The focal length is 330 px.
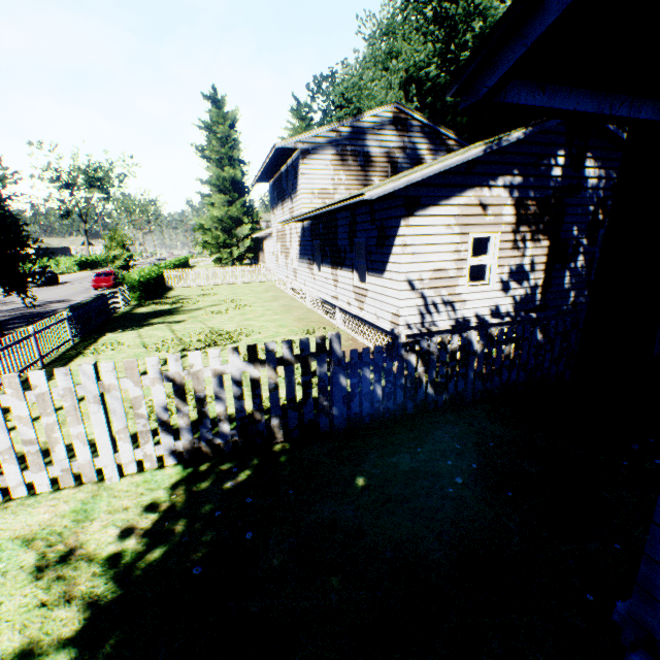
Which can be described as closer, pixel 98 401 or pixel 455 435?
pixel 98 401

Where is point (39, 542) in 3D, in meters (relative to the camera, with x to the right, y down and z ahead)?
(-3.64, 2.67, 4.14)

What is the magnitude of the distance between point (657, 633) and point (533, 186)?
10.1m

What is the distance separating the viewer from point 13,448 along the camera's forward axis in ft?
15.2

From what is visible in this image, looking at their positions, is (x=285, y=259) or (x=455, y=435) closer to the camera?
(x=455, y=435)

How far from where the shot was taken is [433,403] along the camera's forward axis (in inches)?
271

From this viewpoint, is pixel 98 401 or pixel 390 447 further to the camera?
pixel 390 447

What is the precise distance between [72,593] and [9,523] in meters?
1.85

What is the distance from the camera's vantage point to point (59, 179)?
5744 centimetres

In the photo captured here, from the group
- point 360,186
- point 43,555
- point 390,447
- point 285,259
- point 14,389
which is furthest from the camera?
point 285,259

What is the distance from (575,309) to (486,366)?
6.17 meters

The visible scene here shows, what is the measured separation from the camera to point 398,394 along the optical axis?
6527mm

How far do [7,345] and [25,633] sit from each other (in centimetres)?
860

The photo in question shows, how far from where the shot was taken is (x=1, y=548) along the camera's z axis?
13.4 ft

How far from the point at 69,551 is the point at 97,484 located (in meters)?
1.25

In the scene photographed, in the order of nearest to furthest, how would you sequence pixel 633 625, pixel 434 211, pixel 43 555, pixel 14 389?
1. pixel 633 625
2. pixel 43 555
3. pixel 14 389
4. pixel 434 211

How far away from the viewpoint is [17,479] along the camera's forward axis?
472 centimetres

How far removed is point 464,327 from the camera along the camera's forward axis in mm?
9742

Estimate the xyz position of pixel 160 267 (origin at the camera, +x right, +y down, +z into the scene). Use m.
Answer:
(-15.32, -5.63, 29.80)

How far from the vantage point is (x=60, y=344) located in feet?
38.7

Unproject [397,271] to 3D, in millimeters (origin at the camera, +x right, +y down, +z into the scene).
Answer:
(1785, -1539, 8719)

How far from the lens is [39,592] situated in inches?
139

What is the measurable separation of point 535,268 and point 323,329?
7.75 m
